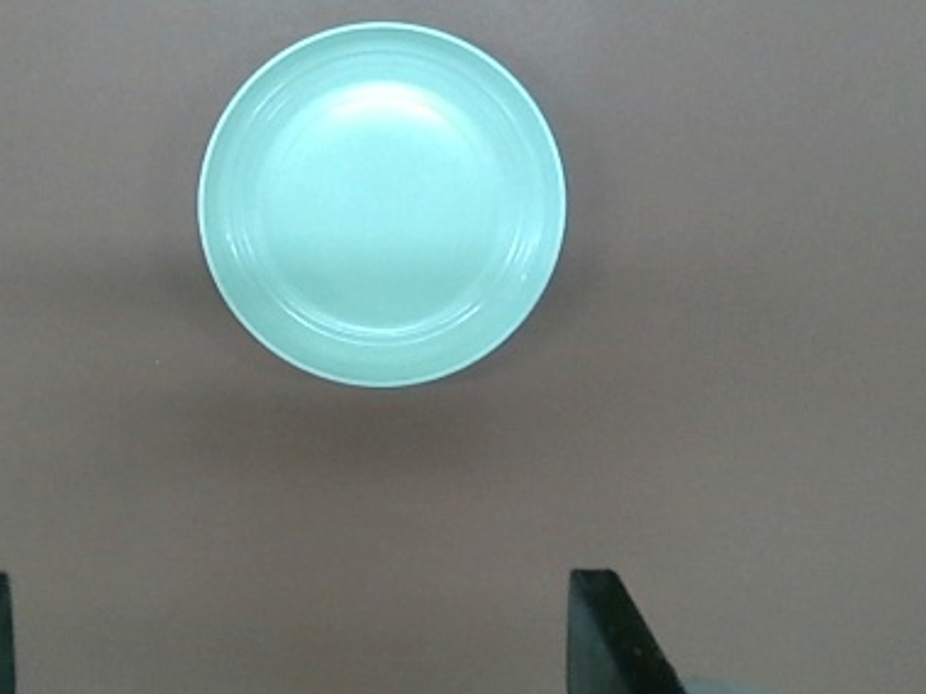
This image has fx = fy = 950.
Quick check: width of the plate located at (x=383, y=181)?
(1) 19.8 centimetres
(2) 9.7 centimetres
(1) 19.8 centimetres
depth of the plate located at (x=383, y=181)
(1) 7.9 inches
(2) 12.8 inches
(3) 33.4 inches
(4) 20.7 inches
(4) 20.7 inches
